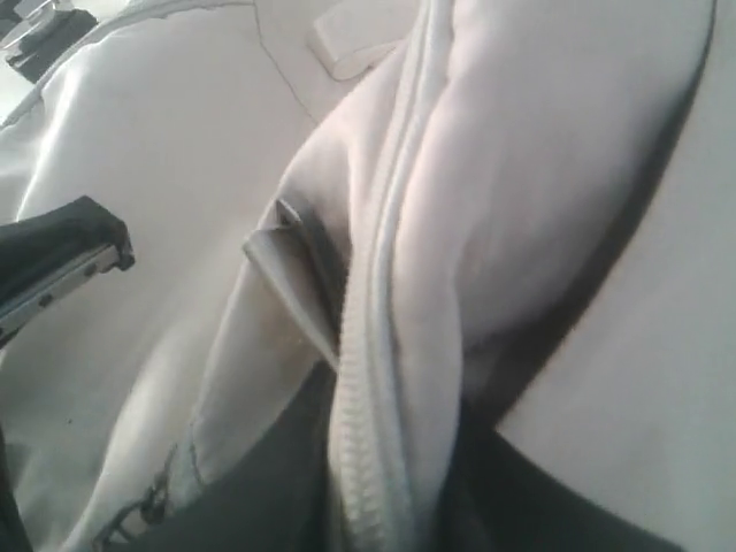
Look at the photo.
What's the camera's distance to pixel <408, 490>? 3.0 in
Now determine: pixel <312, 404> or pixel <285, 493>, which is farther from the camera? pixel <312, 404>
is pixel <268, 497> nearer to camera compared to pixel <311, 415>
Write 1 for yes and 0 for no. 1
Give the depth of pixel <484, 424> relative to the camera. 3.5 in
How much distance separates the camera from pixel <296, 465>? 3.1 in
